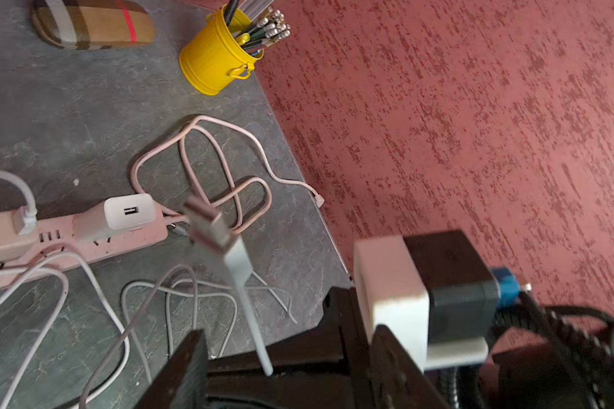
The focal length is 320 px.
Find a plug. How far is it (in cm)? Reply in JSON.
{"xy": [121, 214], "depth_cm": 28.2}
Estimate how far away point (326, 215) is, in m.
0.809
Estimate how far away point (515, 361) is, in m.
0.172
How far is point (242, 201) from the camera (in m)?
0.542
